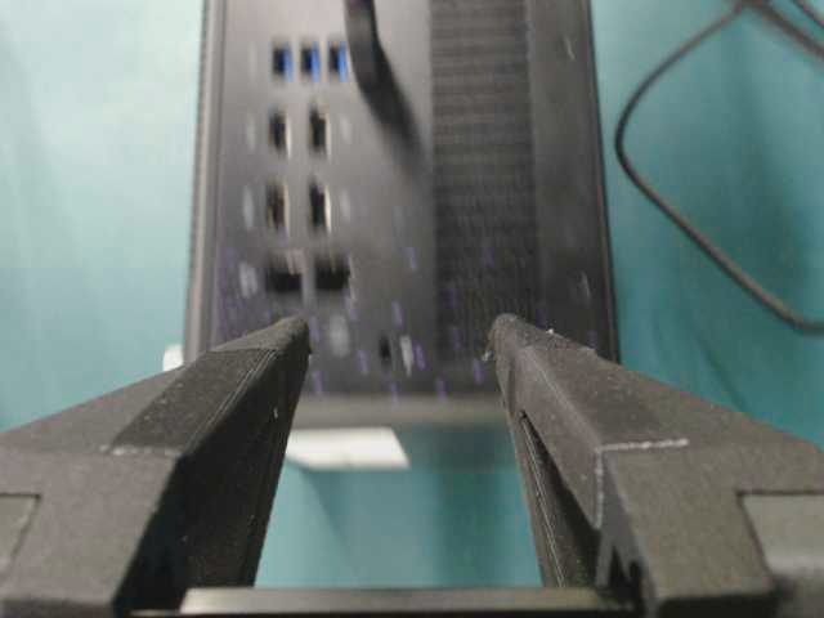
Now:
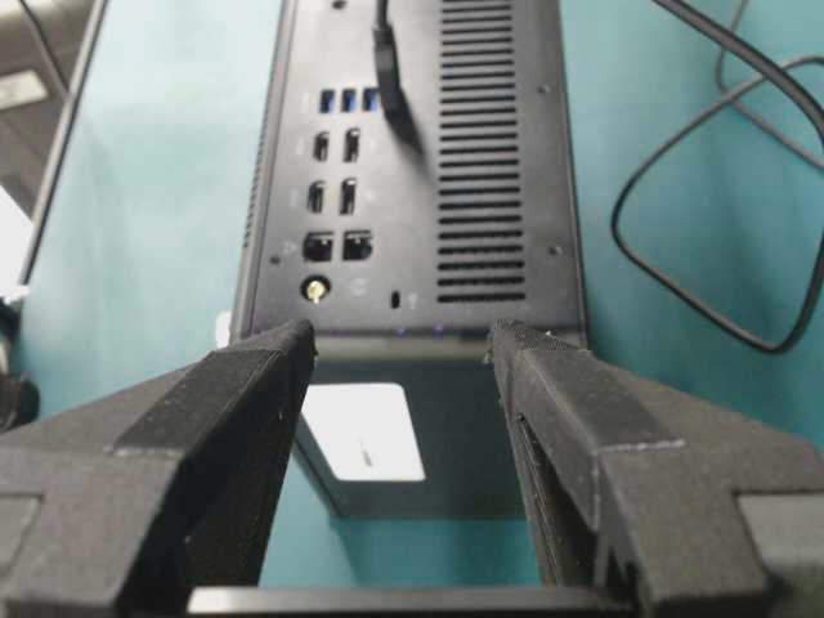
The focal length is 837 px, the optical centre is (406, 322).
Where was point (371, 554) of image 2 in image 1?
[354, 517]
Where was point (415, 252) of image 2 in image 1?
[407, 284]
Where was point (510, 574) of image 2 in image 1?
[501, 534]
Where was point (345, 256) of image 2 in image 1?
[319, 290]
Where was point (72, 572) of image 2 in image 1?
on the gripper
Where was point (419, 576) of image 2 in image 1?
[405, 539]
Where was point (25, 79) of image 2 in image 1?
out of view
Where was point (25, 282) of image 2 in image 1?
out of view
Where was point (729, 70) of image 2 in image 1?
out of view
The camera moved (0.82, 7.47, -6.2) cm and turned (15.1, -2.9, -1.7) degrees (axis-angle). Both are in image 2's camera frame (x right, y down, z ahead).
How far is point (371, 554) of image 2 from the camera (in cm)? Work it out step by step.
Match in image 1: (354, 517)
Lens distortion: small
With the camera's turn undone = (354, 517) rotated by (-15.1, 2.9, 1.7) degrees = (384, 769)
Shift in y = 769 - 554 = 215 px
Pixels from centre = 769 - 322 = 447 px
Depth = (focal length * move down - pixels from centre * move ahead) / shift = (837 * 7.47 - 447 * (-6.2)) / 215 = (6252.39 - (-2771.4)) / 215 = 9023.79 / 215 = 42.0 cm
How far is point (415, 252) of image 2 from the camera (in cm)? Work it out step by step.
Match in image 1: (407, 284)
Lens distortion: small
With the camera's turn undone = (407, 284) rotated by (-15.1, 2.9, 1.7) degrees = (448, 508)
Shift in y = 508 - 252 = 256 px
Pixels from centre = 508 - 322 = 186 px
Depth = (focal length * move down - pixels from centre * move ahead) / shift = (837 * 7.47 - 186 * (-6.2)) / 256 = (6252.39 - (-1153.2)) / 256 = 7405.59 / 256 = 28.9 cm
